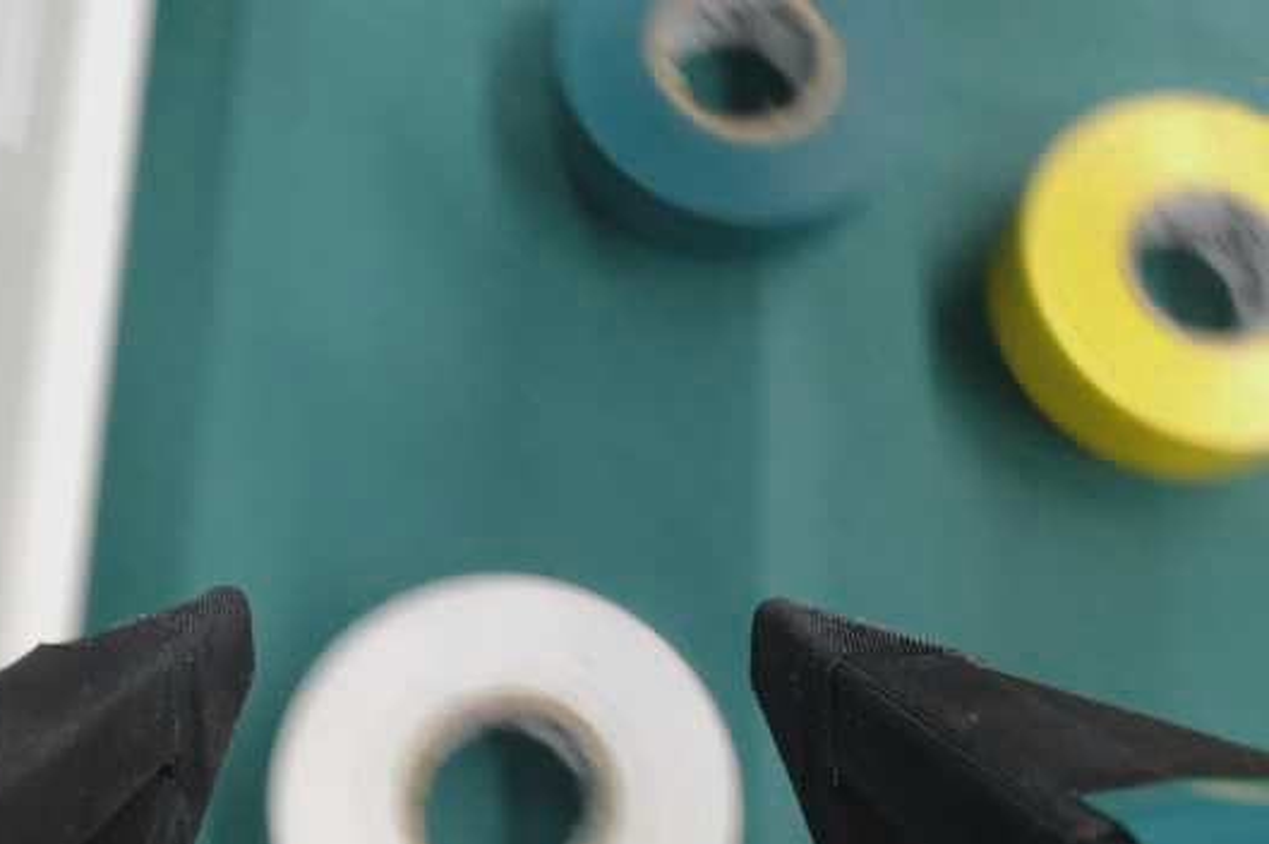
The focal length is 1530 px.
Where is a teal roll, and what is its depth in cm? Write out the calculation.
Pixel: (696, 161)
Endpoints: (569, 123), (876, 123)
Size in pixels = 876 - 569 = 307 px
Actual size: about 6.0 cm
Distance from the camera = focal length * actual size / size in pixels = 1530 * 6.0 / 307 = 29.9 cm
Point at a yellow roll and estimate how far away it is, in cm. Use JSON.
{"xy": [1164, 396], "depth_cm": 28.1}
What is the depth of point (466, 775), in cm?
26.7
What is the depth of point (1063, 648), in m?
0.286
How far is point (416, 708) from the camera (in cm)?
25.1
